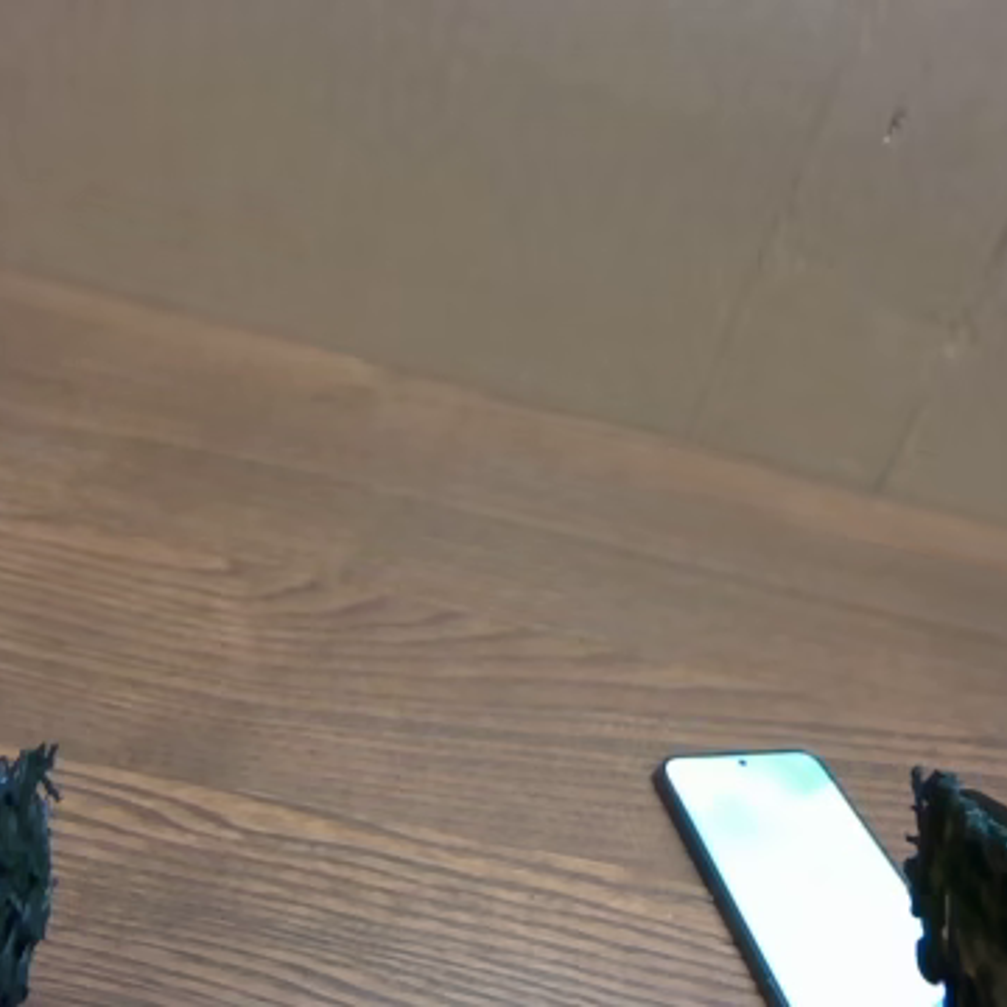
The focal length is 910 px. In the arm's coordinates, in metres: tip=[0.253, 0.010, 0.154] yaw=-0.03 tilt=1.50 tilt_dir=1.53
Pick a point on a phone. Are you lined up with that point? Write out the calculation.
Phone: at (798, 868)
Where the gripper would land if lowered vertically: below the image
Error right in the image ≈ 0.157 m
Error up in the image ≈ 0.148 m
Image right, in the arm's axes = (cos(yaw), sin(yaw)) = (cos(-0.03), sin(-0.03)) = (1.000, -0.030)
Image up, in the arm's axes = (-sin(yaw), cos(yaw)) = (0.030, 1.000)
Move = error right × image right + error up × image up = 0.157 × (1.000, -0.030) + 0.148 × (0.030, 1.000) = (0.161, 0.143) m
New position = tip + move = (0.253, 0.010) + (0.161, 0.143) = (0.414, 0.153) m
Length of the move = √(0.161² + 0.143²) = 0.215 m
Lined up (within 0.02 m)? 0.215 ≥ 0.02, so no
